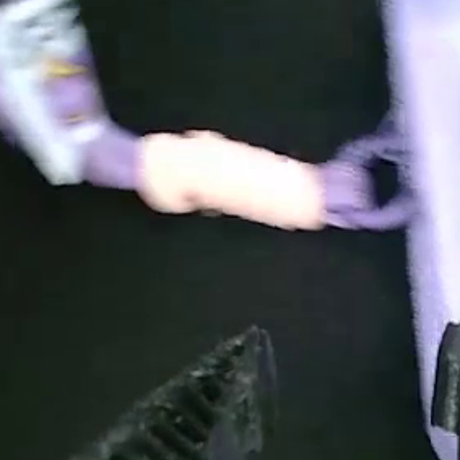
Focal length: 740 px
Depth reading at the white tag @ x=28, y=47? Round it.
~6 inches.
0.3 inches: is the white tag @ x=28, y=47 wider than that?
Yes.
